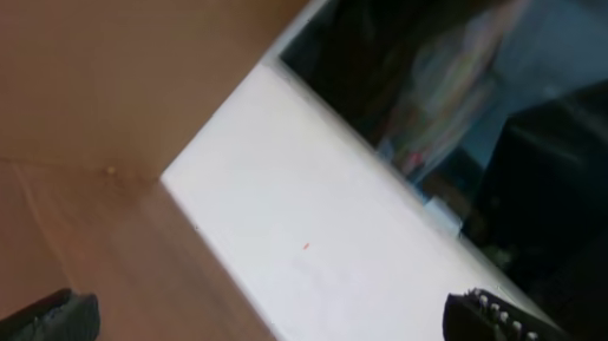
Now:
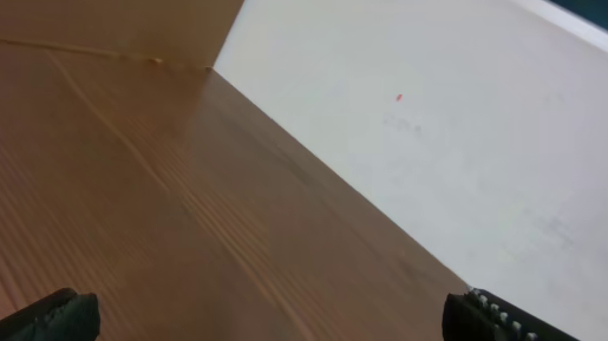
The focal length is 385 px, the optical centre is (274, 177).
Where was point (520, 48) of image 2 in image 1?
[394, 235]
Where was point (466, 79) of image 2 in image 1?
[355, 247]
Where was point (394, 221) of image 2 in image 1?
out of view
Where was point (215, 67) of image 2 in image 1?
[161, 179]
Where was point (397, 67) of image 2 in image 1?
[307, 222]
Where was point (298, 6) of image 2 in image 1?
[240, 150]
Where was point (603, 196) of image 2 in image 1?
out of view
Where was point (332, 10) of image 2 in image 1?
[266, 162]
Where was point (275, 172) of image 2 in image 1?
[190, 296]
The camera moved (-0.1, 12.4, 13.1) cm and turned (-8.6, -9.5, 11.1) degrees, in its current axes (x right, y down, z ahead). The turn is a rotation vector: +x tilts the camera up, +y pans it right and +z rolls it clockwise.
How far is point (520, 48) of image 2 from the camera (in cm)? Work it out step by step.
Match in image 1: (394, 235)
Lens distortion: small
Corrected for the turn = (394, 235) rotated by (8.6, 9.5, -11.1) degrees = (471, 147)
Parallax in y = 147 - 48 = 99 px
Pixels from centre = 147 - 177 = -30 px
Depth = (focal length * move down - pixels from centre * move ahead) / parallax = (385 * 12.4 - (-30) * 13.1) / 99 = (4774 - (-393)) / 99 = 5167 / 99 = 52.2 cm
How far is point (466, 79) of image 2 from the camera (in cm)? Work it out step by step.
Match in image 1: (355, 247)
Lens distortion: small
Corrected for the turn = (355, 247) rotated by (8.6, 9.5, -11.1) degrees = (430, 167)
Parallax in y = 167 - 79 = 88 px
Pixels from centre = 167 - 177 = -10 px
Depth = (focal length * move down - pixels from centre * move ahead) / parallax = (385 * 12.4 - (-10) * 13.1) / 88 = (4774 - (-131)) / 88 = 4905 / 88 = 55.7 cm
